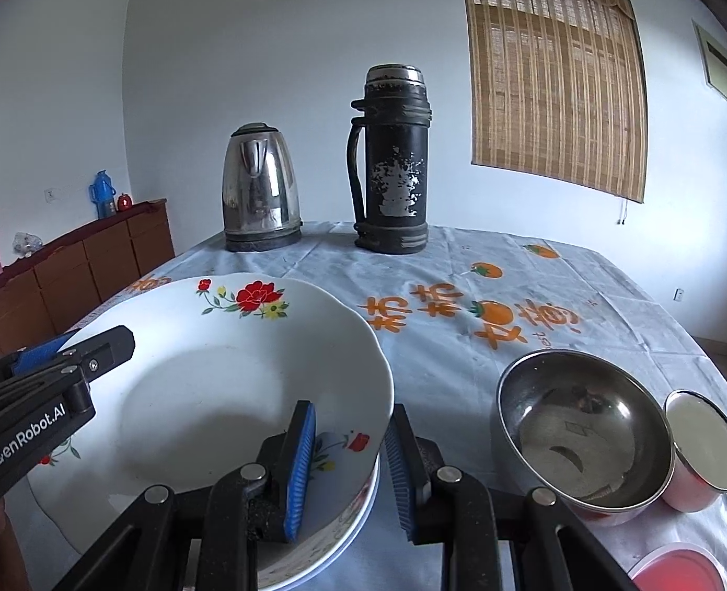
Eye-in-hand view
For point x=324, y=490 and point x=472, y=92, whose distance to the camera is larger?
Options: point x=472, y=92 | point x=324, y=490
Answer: point x=472, y=92
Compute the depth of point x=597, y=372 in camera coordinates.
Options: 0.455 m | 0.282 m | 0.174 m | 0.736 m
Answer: 0.174 m
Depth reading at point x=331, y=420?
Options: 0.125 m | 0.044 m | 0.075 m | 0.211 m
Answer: 0.125 m
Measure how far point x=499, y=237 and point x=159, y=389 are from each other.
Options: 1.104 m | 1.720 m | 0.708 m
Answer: 0.708 m
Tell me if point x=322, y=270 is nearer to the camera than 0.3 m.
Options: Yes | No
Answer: No
